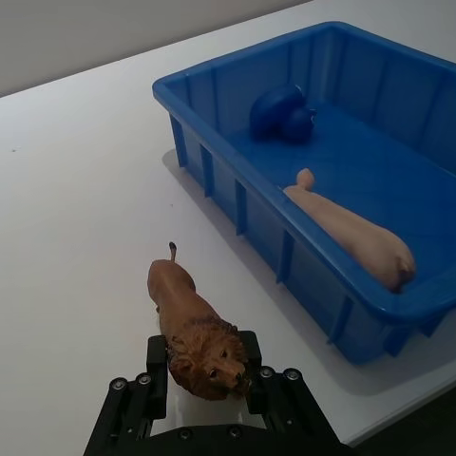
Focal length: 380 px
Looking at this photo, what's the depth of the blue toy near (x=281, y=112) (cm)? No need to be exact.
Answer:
30
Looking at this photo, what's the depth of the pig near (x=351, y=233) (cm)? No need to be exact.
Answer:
18
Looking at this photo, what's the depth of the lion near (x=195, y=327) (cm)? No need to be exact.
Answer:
16
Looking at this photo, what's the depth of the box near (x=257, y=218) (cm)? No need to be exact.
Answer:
22
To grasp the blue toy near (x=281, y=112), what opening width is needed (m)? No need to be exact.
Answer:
0.05
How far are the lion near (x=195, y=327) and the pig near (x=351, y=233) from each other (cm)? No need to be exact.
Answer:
9
